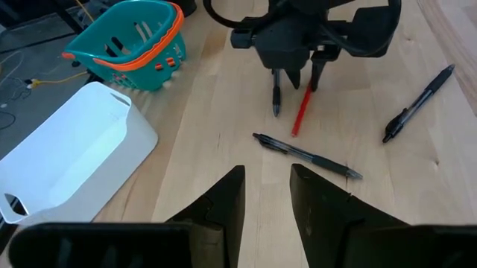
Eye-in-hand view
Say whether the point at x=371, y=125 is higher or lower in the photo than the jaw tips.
higher
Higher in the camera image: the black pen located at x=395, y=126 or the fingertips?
the black pen located at x=395, y=126
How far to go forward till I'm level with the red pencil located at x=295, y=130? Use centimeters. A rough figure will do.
approx. 20 cm
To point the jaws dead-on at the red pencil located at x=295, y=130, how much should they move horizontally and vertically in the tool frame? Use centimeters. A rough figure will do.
6 cm to the right and 4 cm down
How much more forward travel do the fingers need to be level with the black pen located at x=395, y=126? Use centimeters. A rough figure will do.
approx. 17 cm
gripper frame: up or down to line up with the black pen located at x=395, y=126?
down
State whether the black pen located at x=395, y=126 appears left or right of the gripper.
right
